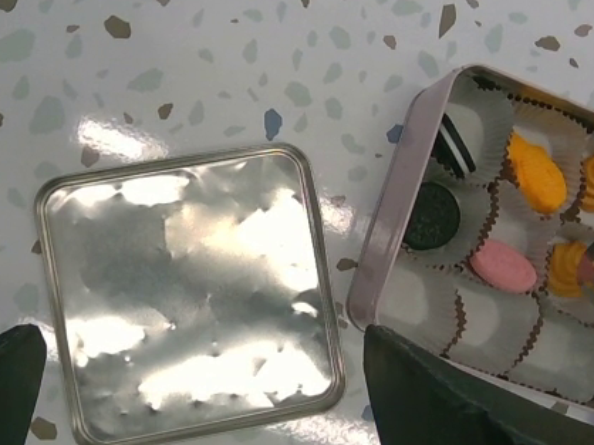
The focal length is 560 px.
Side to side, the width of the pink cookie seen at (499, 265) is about 4.1 cm.
